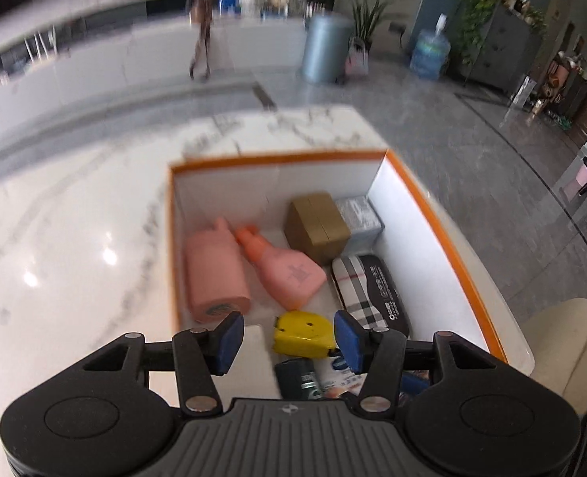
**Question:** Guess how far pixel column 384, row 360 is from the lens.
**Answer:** approx. 7.9 cm

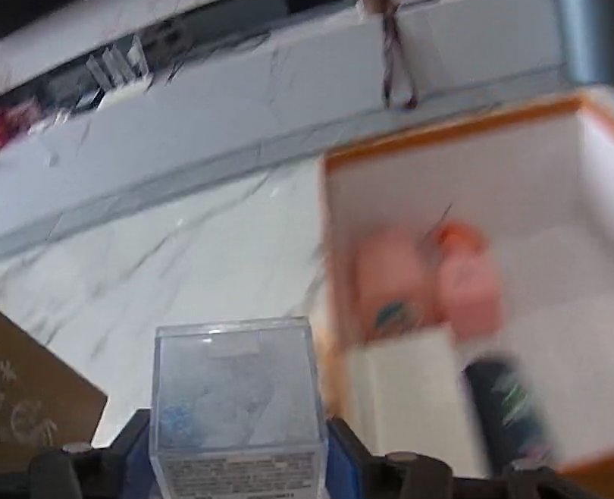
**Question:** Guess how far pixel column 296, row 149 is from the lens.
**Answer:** approx. 176.0 cm

